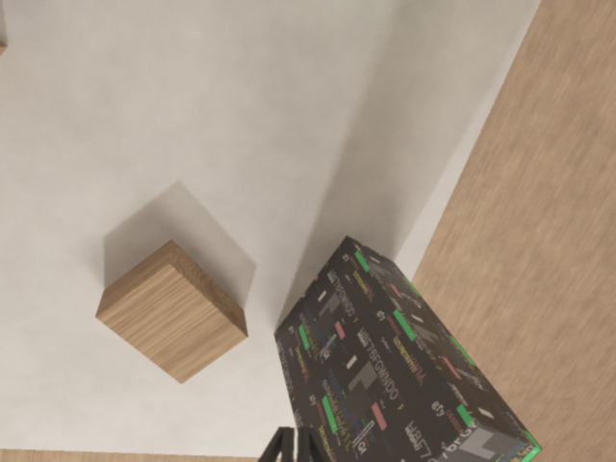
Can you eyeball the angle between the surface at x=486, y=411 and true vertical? roughly 0°
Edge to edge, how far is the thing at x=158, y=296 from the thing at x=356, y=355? roughly 39mm
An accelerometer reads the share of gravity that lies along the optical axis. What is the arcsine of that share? roughly 61°
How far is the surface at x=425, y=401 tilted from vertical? roughly 0°
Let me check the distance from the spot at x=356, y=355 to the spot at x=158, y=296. roughly 154mm
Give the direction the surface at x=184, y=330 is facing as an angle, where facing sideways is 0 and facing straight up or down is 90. roughly 90°
